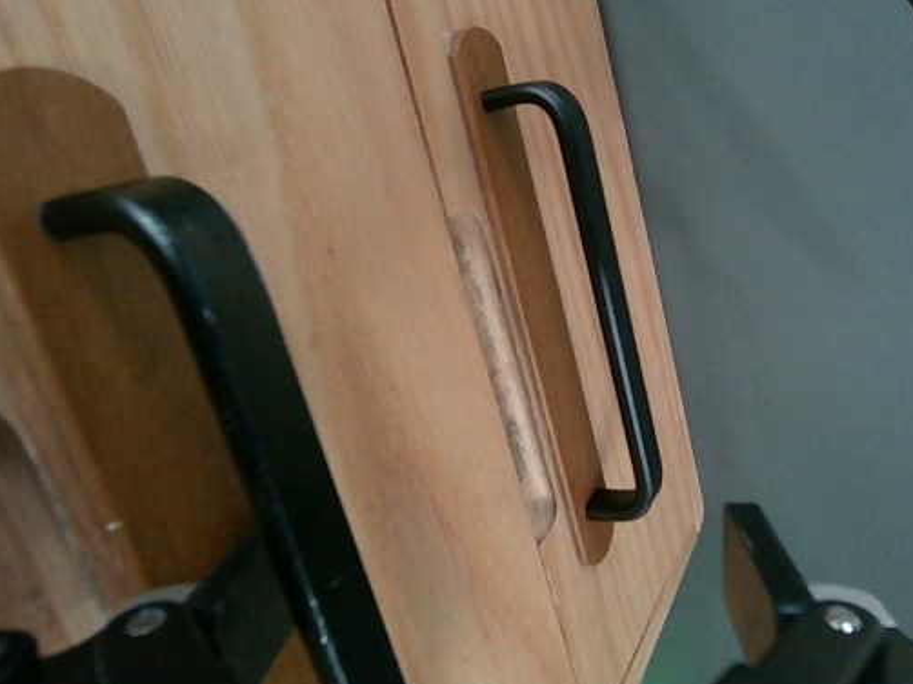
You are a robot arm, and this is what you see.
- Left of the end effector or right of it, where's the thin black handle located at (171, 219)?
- Pretty sure it's left.
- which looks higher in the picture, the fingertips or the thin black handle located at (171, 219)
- In the picture, the thin black handle located at (171, 219) appears higher than the fingertips.
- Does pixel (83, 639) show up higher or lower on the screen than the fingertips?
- In the 2D image, pixel (83, 639) appears lower than the fingertips.
